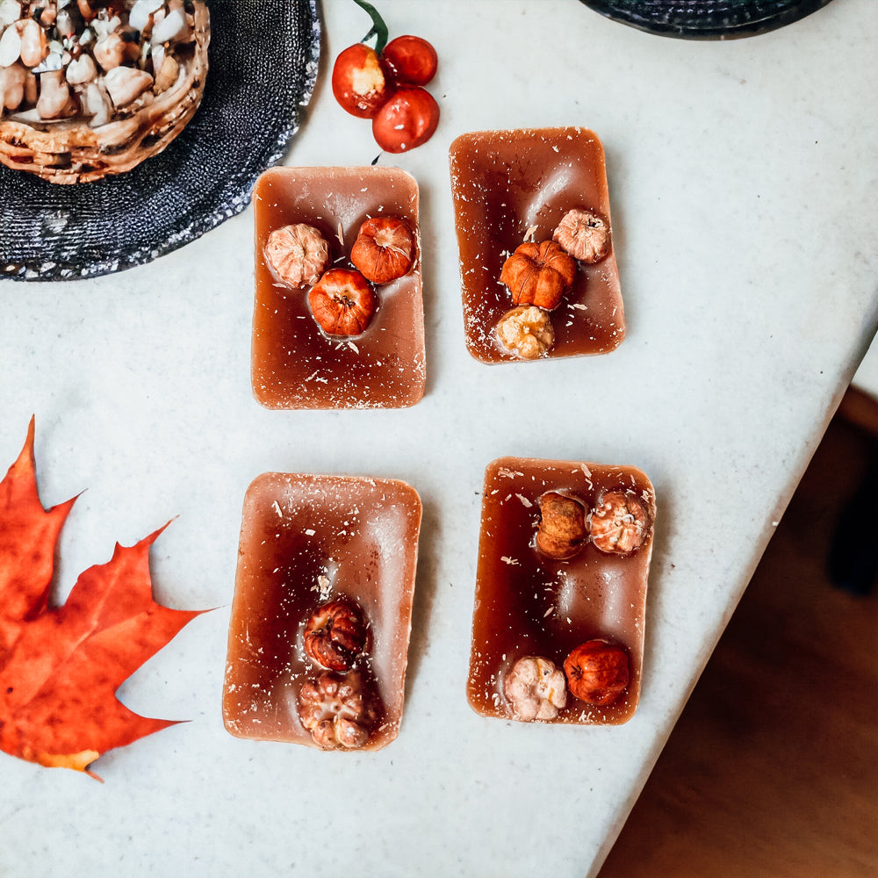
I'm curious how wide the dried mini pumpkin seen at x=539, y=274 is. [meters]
0.020 m
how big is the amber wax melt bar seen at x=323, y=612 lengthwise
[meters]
0.070 m
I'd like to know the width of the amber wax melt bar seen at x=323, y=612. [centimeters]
4.7 cm
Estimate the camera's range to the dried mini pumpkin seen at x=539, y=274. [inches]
10.3 in
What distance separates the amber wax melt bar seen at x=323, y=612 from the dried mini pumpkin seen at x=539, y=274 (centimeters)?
10.5 cm
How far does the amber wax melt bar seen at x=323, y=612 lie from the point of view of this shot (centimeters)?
26.1 cm
